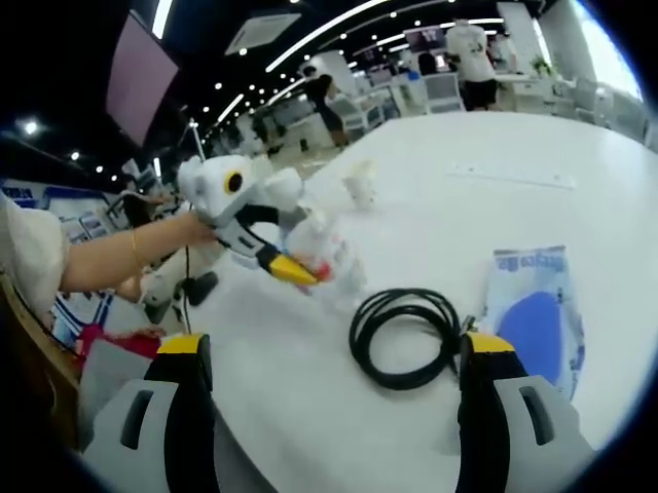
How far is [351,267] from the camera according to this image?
23.6cm

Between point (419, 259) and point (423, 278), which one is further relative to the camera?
point (419, 259)

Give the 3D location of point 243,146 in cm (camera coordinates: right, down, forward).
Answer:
(-220.5, -236.1, 464.5)

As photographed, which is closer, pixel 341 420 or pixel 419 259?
pixel 341 420

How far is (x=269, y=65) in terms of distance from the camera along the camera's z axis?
3672 millimetres

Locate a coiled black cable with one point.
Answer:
(401, 334)

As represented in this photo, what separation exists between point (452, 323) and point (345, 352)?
117 millimetres

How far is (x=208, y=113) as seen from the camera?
13.040ft

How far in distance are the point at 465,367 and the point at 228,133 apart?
5770 mm

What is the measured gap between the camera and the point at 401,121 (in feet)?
2.890

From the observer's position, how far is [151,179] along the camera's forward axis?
301.4cm

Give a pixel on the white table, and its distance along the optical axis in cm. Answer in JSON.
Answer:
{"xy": [442, 220], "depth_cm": 30.3}

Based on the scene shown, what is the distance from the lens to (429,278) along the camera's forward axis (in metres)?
0.240

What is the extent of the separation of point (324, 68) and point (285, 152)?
7.586 ft

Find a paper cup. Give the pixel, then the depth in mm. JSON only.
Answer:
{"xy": [360, 184], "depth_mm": 368}

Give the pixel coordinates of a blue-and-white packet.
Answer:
(535, 318)

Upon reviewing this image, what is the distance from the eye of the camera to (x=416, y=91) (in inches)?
143.90

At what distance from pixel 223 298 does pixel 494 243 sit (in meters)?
0.476

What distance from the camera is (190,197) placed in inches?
8.04

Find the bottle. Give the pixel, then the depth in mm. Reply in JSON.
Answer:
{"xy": [323, 252], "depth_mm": 207}

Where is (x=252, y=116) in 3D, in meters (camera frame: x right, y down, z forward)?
(-1.963, -3.068, 4.396)

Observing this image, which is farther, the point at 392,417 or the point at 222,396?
the point at 222,396
